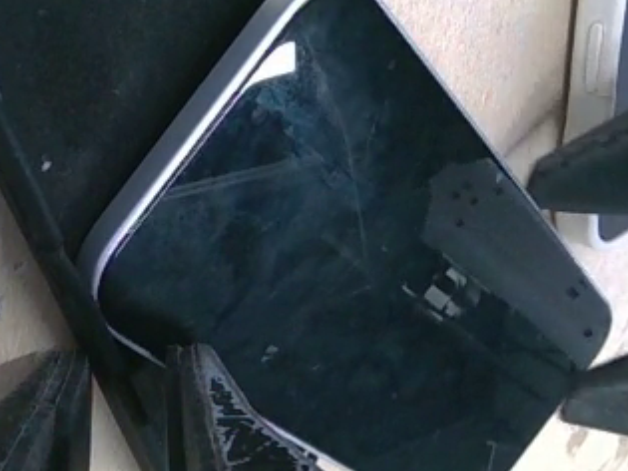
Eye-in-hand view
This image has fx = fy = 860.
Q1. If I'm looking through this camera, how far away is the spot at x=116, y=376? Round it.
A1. 14 cm.

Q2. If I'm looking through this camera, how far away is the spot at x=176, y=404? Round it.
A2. 13 cm.

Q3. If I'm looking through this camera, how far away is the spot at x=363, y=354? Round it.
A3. 18 cm.

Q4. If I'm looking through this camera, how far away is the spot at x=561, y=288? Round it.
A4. 22 cm.

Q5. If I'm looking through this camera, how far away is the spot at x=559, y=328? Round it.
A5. 22 cm.

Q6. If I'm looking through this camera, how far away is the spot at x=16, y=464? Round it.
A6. 9 cm.

